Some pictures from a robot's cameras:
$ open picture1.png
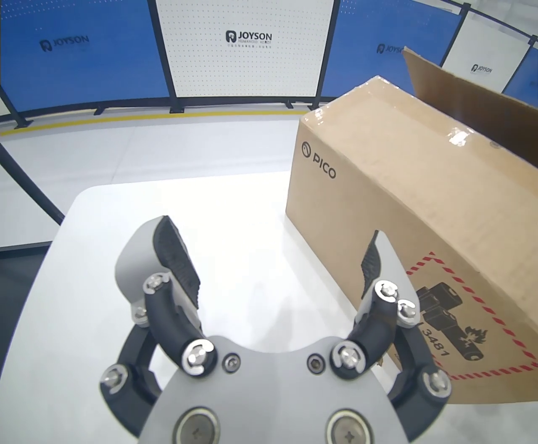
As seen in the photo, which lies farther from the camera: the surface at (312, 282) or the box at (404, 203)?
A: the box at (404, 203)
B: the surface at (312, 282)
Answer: B
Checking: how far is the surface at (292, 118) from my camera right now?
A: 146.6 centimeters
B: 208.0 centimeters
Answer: B
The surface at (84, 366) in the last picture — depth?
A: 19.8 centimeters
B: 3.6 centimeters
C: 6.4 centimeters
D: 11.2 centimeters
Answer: A
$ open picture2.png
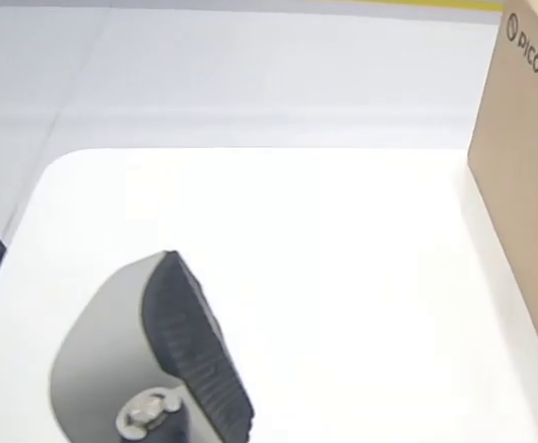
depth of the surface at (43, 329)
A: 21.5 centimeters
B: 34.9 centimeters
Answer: B
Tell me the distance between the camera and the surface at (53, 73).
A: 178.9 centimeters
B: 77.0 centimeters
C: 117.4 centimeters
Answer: A
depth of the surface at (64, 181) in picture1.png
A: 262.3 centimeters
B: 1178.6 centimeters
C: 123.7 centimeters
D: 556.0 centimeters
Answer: C
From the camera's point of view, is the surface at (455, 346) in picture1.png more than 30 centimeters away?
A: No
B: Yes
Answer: A
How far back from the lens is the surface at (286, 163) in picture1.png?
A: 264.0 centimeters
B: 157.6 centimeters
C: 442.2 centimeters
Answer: B
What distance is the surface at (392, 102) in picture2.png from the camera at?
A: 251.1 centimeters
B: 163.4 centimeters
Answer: B
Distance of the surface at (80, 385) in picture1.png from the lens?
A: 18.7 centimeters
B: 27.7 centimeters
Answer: A
